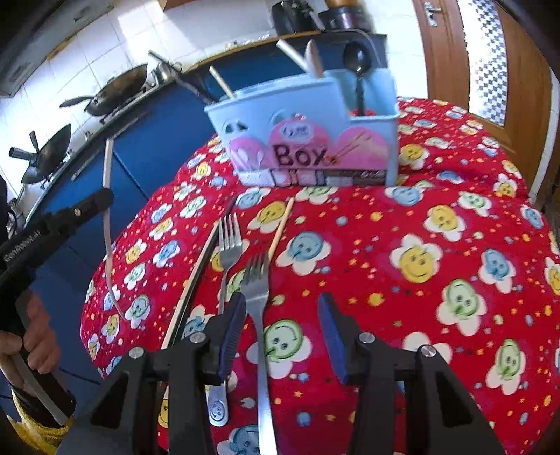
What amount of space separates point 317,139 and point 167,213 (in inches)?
9.08

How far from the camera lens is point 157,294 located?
0.620 ft

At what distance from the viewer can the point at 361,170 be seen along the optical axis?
0.610 ft

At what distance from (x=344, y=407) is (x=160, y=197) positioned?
373mm

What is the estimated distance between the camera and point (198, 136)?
26.16 inches

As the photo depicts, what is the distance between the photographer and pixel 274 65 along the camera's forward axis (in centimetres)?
64.4

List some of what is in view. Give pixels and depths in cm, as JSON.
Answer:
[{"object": "dark chopstick", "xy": [198, 273], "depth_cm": 18.5}, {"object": "wooden chopstick", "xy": [282, 224], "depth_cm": 19.0}, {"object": "metal fork", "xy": [257, 280], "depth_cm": 15.5}]

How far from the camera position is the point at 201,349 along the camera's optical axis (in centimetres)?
7.1

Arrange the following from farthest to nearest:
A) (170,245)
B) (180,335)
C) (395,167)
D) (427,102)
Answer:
(427,102) > (170,245) > (395,167) > (180,335)

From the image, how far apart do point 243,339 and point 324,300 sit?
0.217 feet

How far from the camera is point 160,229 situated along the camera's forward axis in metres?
0.259

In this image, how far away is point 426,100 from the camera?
0.995ft

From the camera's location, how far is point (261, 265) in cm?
16.8

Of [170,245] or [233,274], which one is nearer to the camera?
[233,274]

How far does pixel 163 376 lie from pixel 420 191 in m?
0.224

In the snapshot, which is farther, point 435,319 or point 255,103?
point 255,103

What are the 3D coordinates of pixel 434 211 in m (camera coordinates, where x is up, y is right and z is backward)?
(0.027, 0.131, -0.148)

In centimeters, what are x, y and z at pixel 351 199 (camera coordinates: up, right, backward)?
(4.0, 6.5, -18.8)
